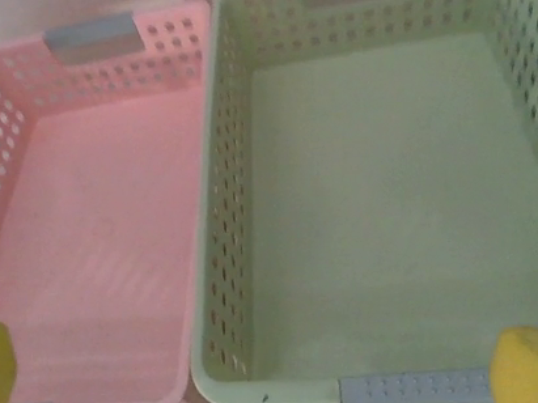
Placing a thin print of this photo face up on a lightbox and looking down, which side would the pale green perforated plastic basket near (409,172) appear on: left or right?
right
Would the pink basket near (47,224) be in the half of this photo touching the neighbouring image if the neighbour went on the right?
no
